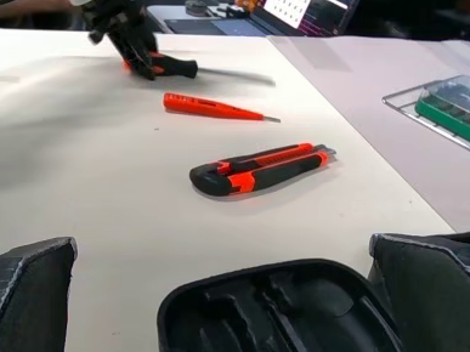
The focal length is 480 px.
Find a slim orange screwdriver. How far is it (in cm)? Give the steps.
Pixel: (180, 103)
Opposite edges: (163, 100), (280, 122)
Span in pixels = √((280 − 163)² + (122 − 100)²) = 119 px
Real span ≈ 12.8 cm
Distance = focal length × real span / span in pixels = 480 × 12.8 / 119 = 51.6 cm
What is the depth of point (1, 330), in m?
0.063
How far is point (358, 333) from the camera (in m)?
0.281
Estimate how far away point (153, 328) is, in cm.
28.7
